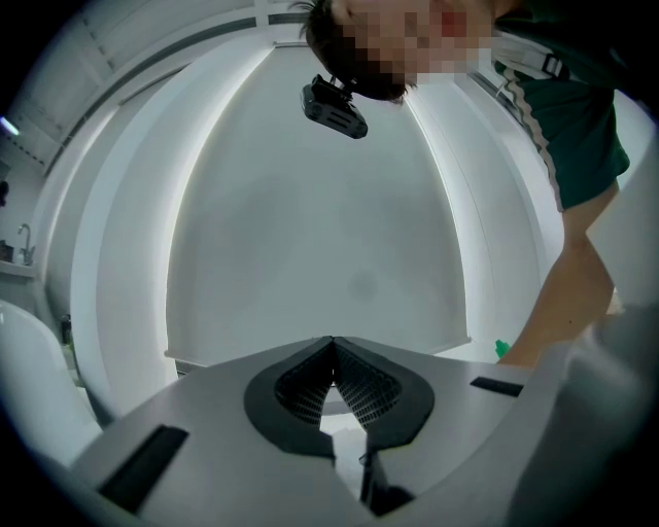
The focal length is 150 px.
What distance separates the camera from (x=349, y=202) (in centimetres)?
34.3

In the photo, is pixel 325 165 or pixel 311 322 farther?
pixel 325 165

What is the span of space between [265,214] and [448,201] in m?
0.51

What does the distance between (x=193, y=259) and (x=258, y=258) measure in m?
0.16

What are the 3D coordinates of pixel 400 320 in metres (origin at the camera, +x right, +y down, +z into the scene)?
(0.149, 0.128, 0.310)

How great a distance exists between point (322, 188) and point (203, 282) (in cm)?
34.0

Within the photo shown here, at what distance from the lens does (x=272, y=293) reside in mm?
293

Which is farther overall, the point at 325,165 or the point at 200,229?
the point at 325,165

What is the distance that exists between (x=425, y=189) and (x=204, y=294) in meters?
0.61

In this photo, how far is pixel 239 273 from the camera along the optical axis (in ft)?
0.96

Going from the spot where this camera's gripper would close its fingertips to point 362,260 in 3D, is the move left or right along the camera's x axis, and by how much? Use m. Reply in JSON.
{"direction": "right", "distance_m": 0.058}

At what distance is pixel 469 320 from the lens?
1.061 ft

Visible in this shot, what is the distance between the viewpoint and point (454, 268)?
1.147 feet

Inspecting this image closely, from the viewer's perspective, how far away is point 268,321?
0.28 metres

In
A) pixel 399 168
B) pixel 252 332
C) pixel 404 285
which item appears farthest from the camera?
pixel 399 168

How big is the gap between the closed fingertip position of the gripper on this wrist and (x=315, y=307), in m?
0.20

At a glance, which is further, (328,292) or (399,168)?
(399,168)

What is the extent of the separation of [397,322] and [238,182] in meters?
0.49

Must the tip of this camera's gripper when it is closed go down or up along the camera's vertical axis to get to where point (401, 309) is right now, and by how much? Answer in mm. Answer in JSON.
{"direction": "down", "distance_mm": 50}

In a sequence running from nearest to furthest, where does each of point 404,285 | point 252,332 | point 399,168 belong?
point 252,332 < point 404,285 < point 399,168

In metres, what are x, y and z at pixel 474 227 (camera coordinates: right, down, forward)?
(0.375, -0.090, 0.319)

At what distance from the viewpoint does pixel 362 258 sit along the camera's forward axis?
324 mm

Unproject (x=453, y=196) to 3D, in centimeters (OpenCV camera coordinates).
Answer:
(36.3, -19.7, 37.2)

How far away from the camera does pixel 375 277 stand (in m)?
0.32

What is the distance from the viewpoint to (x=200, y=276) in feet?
0.92

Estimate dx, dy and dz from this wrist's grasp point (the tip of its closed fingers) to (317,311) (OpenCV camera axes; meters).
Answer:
(-0.035, 0.044, 0.187)

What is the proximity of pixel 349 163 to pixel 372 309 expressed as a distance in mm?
362
